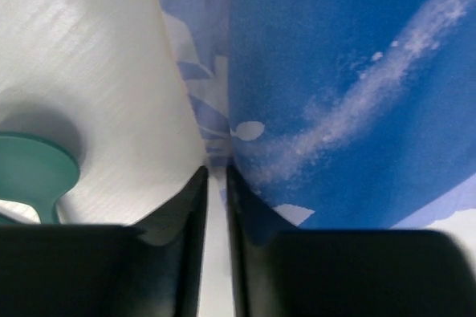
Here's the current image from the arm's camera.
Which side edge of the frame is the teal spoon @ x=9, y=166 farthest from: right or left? right
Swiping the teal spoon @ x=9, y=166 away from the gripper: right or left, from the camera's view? left
